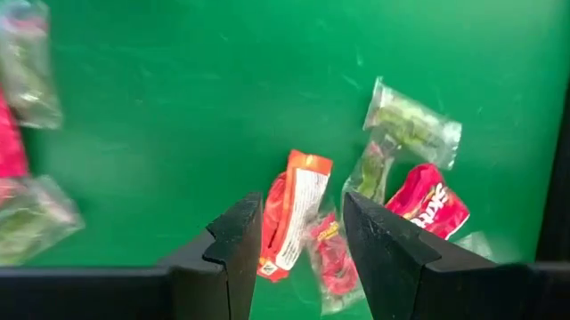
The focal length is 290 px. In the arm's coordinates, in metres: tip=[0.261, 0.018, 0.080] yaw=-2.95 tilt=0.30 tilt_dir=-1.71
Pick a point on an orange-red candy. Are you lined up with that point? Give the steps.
Orange-red candy: at (292, 213)
Going straight down, the gripper lands at: (287, 177)
Error right in the picture ~ 0.003 m
Error up in the picture ~ -0.023 m
Picture right, in the arm's axes = (cos(yaw), sin(yaw)) = (cos(-2.95), sin(-2.95)) = (-0.982, -0.190)
Picture up, in the arm's axes = (-sin(yaw), cos(yaw)) = (0.190, -0.982)
Move = error right * picture right + error up * picture up = 0.003 * (-0.982, -0.190) + (-0.023) * (0.190, -0.982) = (-0.007, 0.022) m
New position = tip + move = (0.261, 0.018) + (-0.007, 0.022) = (0.254, 0.040) m
Length of the move = sqrt((-0.007)**2 + 0.022**2) = 0.023 m
Lined up (within 0.02 m)? 0.023 >= 0.02, so no
